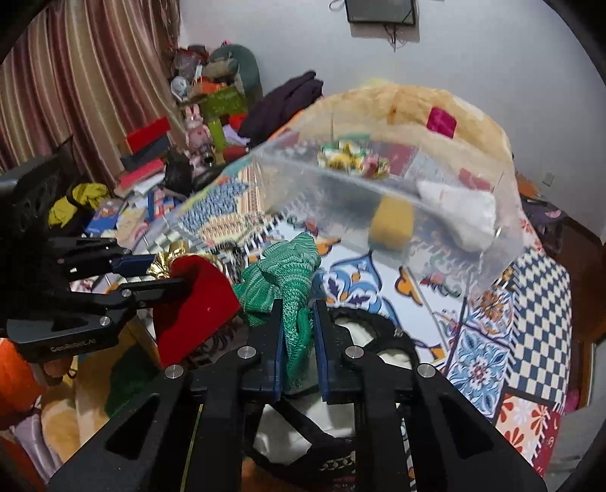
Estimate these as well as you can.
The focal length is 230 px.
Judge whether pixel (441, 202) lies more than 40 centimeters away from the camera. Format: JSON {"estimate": false}
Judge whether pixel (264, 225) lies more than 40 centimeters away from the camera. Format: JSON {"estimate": false}
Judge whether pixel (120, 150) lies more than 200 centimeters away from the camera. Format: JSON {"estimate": false}
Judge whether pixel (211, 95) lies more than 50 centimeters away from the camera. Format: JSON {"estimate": true}
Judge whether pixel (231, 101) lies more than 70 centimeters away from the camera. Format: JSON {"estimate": true}
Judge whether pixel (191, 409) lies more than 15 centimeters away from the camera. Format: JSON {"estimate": false}
